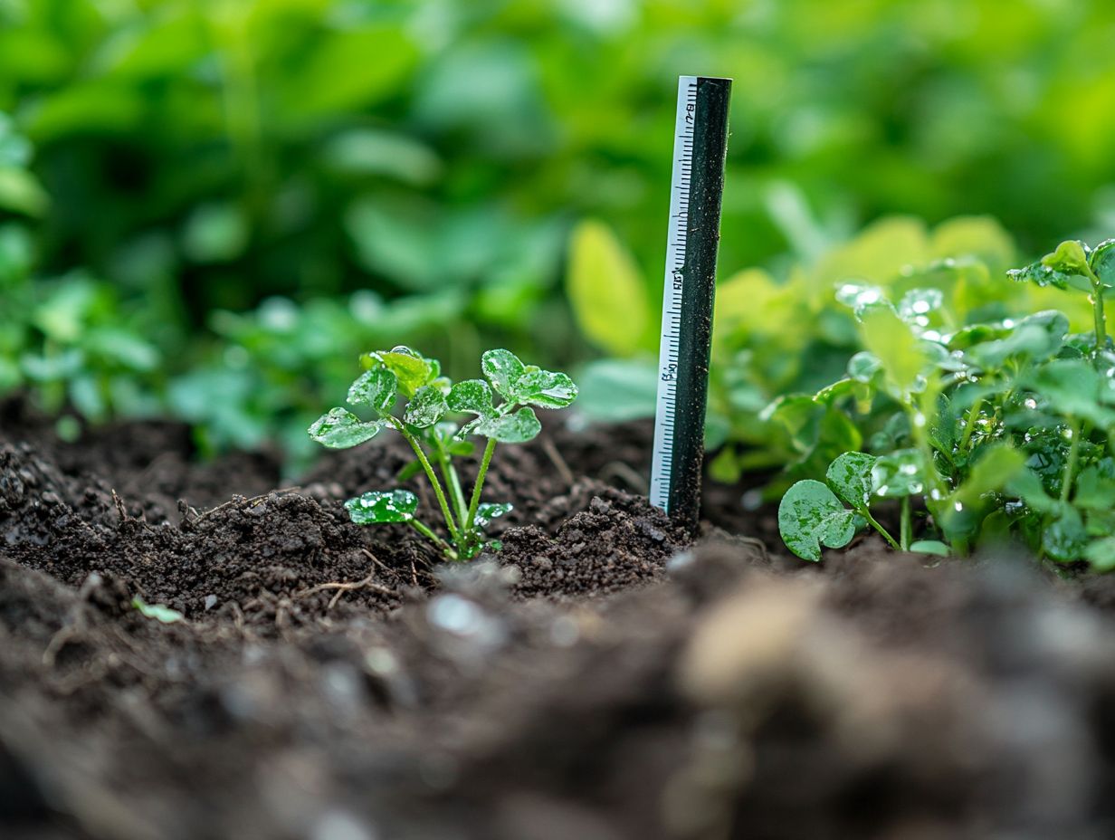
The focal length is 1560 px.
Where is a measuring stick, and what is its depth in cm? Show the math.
Position in the image: (690, 293)
Opposite edges: (673, 518), (704, 76)
Size in the image = √((704 - 673)² + (518 - 76)²) = 443 px
True size ≈ 13.2 cm
Depth = focal length · true size / size in the image = 1560 · 13.2 / 443 = 46.5 cm
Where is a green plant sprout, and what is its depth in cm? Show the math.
Position in the image: (443, 434)
Opposite edges: (345, 503), (567, 376)
Size in the image = √((567 - 345)² + (503 - 376)²) = 256 px
True size ≈ 7.4 cm
Depth = focal length · true size / size in the image = 1560 · 7.4 / 256 = 45.1 cm
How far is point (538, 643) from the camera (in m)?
0.38
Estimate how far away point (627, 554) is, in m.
0.46
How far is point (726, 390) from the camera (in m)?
0.57
